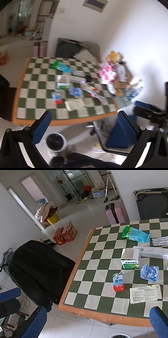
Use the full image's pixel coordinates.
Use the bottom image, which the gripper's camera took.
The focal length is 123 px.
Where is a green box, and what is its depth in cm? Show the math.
Position in the image: (129, 261)
Opposite edges: (130, 247), (130, 269)
Span in the image = 269 - 247 = 22 px
Physical span ≈ 10.8 cm
Distance from the camera = focal length × physical span / span in the image = 123 × 10.8 / 22 = 60.4 cm
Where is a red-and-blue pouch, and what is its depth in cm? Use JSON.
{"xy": [118, 281], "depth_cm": 57.1}
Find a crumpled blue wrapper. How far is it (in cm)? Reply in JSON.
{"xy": [149, 272], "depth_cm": 53.9}
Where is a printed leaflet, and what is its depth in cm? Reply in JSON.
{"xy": [145, 293], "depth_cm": 50.1}
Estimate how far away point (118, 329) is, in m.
1.134
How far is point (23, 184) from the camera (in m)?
2.749
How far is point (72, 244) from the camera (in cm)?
232.3
